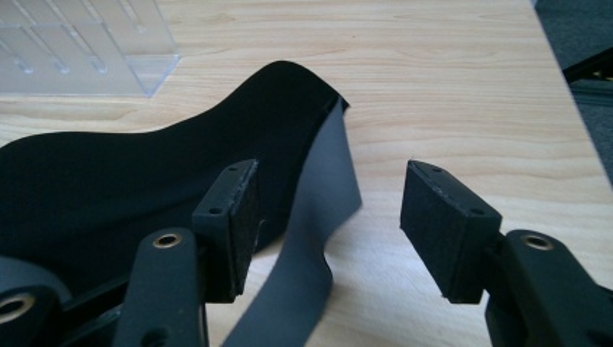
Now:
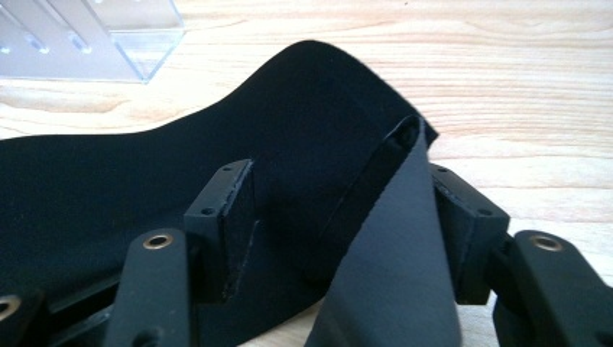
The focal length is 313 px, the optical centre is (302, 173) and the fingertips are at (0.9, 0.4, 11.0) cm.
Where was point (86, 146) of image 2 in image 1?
[104, 143]
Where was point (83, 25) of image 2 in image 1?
[104, 51]
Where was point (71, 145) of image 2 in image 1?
[89, 140]
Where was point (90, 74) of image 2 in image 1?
[102, 90]
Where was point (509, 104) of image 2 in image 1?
[422, 106]
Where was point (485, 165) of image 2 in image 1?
[404, 144]
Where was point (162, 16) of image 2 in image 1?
[160, 45]
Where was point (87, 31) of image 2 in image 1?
[107, 55]
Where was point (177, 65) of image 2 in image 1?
[174, 83]
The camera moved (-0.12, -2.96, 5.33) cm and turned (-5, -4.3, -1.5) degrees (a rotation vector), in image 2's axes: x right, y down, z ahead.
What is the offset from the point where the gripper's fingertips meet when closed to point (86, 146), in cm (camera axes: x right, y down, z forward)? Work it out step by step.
Same point in image 1: (104, 143)
Lens distortion: small
With the camera's turn undone = (104, 143) rotated by (5, 4.3, 1.5) degrees = (134, 112)
Disparity in x = 134 - 86 = 48 px
Pixels from centre = 134 - 302 = -168 px
Depth = (focal length * move right - pixels from centre * move ahead) / disparity = (313 * (-0.12) - (-168) * 5.33) / 48 = (-37.56 - (-895.44)) / 48 = 857.88 / 48 = 17.9 cm
Right of the camera ~ -12.5 cm
Down from the camera ~ -1.6 cm
From the fingertips = (right, down, depth) - fingertips = (-12.5, -1.6, 17.9) - (0.9, 0.4, 11.0) = (-13.4, -2.0, 6.9) cm
Would the fingertips close on that exact spot? no
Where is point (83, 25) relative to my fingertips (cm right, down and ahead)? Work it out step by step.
Same point in image 1: (104, 51)
Lens distortion: small
With the camera's turn undone = (104, 51) rotated by (5, 4.3, 1.5) degrees = (132, 20)
Disparity in x = 132 - 83 = 49 px
Pixels from centre = 132 - 302 = -170 px
Depth = (focal length * move right - pixels from centre * move ahead) / disparity = (313 * (-0.12) - (-170) * 5.33) / 49 = (-37.56 - (-906.1)) / 49 = 868.54 / 49 = 17.7 cm
Right of the camera ~ -12.6 cm
Down from the camera ~ -8.5 cm
From the fingertips = (right, down, depth) - fingertips = (-12.6, -8.5, 17.7) - (0.9, 0.4, 11.0) = (-13.5, -8.9, 6.7) cm
Would the fingertips close on that exact spot? no
